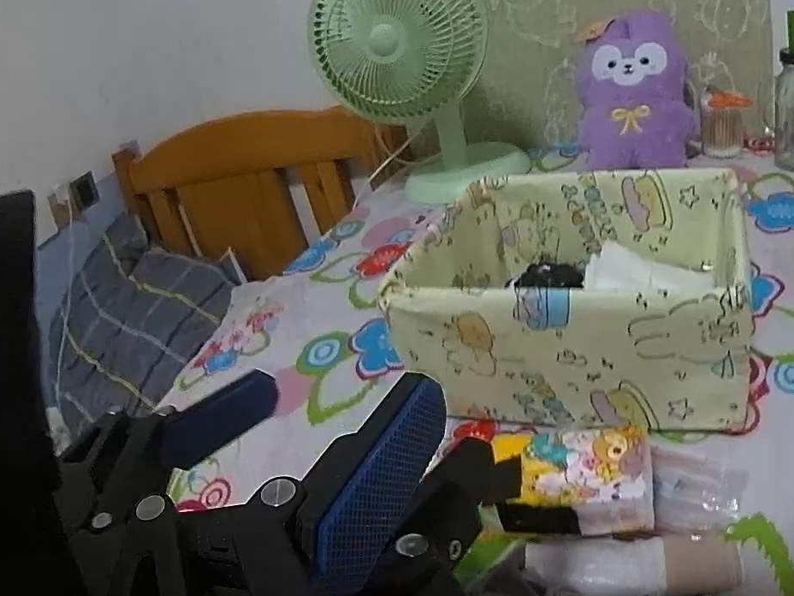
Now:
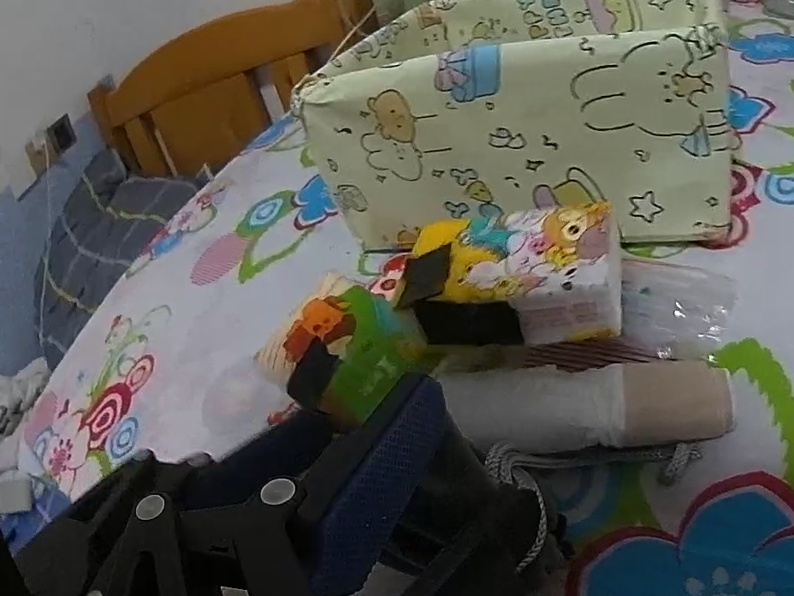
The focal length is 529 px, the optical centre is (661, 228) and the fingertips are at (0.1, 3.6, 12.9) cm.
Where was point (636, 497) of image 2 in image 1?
out of view
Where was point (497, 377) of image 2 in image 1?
[573, 550]
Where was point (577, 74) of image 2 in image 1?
[632, 320]
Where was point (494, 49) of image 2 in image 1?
[564, 294]
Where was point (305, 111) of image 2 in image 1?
[391, 312]
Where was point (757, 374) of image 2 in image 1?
[763, 542]
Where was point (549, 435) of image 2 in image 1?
[610, 590]
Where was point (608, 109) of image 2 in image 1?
[656, 344]
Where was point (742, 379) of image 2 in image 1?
[752, 546]
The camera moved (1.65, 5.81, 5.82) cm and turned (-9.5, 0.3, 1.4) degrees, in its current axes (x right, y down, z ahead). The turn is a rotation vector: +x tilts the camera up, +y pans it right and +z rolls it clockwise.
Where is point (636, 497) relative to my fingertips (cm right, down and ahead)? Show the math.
Match in image 1: out of view, so can't triangulate
Estimated depth ≈ 14.4 cm
Right of the camera ≈ -0.8 cm
Down from the camera ≈ 8.0 cm
From the fingertips = (right, down, depth) - fingertips = (-0.8, 8.0, 14.4) - (0.1, 3.6, 12.9) = (-0.9, 4.4, 1.5) cm
Would the fingertips close on that exact spot? no
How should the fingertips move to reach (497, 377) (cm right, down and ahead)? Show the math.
Match in image 1: (573, 550)
Lens distortion: large, but it has little effect on this depth
Without the rotation = (573, 550) rotated by (9.5, -0.3, -1.4) degrees = (584, 442)
Parallax in x = 584 - 497 = 87 px
Pixels from centre = 584 - 661 = -77 px
Depth = (focal length × move right - pixels from centre × move ahead) / parallax = (529 × 1.65 - (-77) × 5.82) / 87 = (872.85 - (-448.14)) / 87 = 1320.99 / 87 = 15.2 cm
Right of the camera ≈ -5.0 cm
Down from the camera ≈ 4.5 cm
From the fingertips = (right, down, depth) - fingertips = (-5.0, 4.5, 15.2) - (0.1, 3.6, 12.9) = (-5.1, 0.9, 2.3) cm
Would the fingertips close on that exact spot? no
